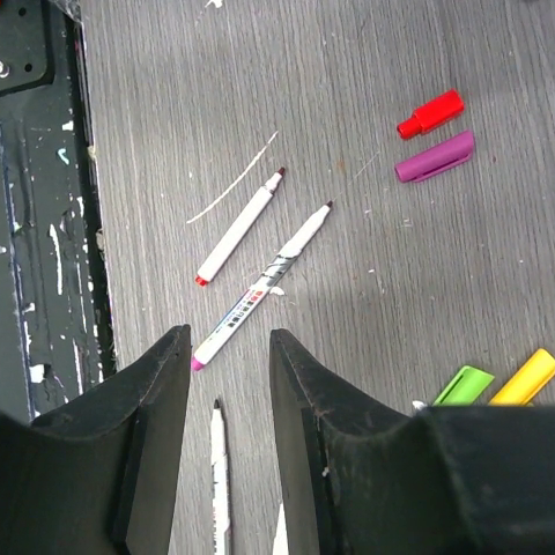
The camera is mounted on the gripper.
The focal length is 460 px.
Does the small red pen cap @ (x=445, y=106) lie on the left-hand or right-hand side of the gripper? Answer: That's right.
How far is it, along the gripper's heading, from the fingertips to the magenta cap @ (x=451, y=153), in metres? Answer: About 0.127 m.
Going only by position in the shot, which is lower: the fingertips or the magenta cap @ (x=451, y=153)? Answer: In the shot, the fingertips appear lower than the magenta cap @ (x=451, y=153).
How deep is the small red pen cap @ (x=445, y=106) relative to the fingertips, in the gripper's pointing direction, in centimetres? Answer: Still 14.6 cm.
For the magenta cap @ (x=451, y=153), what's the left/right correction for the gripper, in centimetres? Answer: 11.9 cm right, approximately.
